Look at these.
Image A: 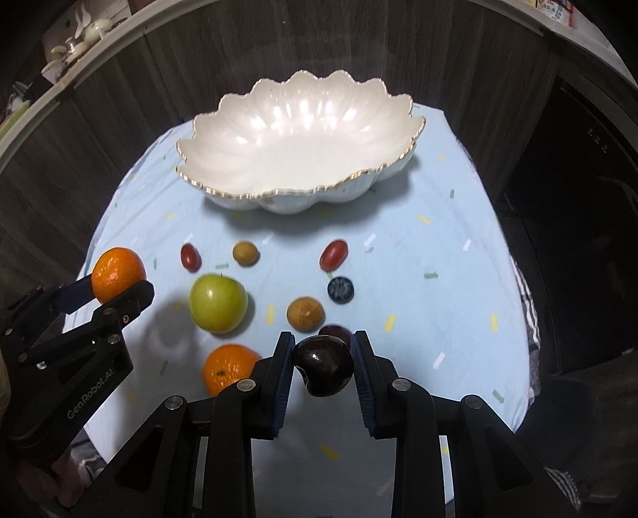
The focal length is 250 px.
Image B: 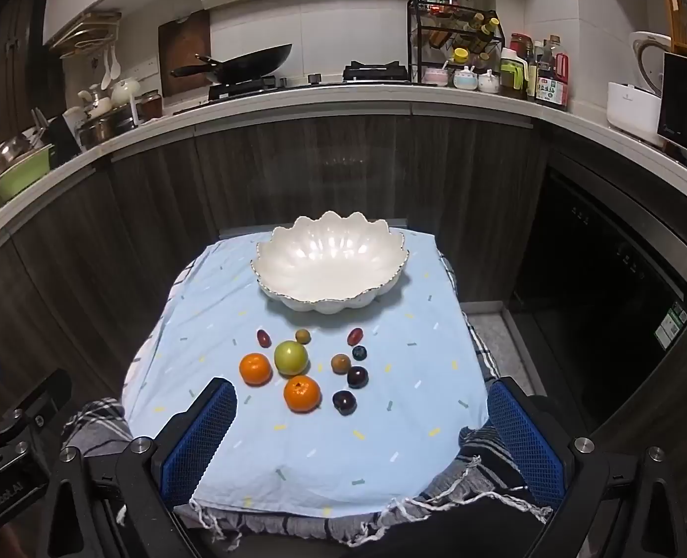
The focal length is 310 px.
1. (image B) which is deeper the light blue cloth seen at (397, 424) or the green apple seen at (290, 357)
The green apple.
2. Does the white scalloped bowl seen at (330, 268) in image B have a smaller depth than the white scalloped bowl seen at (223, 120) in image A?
No.
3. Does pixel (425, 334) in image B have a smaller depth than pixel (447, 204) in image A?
No.
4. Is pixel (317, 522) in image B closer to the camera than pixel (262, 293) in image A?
No.
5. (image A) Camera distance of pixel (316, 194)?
Around 187 mm.
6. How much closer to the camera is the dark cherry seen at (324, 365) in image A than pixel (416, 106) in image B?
571 mm.
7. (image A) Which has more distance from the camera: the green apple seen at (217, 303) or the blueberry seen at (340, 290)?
The blueberry.
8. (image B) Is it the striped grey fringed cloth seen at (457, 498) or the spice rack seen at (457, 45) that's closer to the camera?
The striped grey fringed cloth.
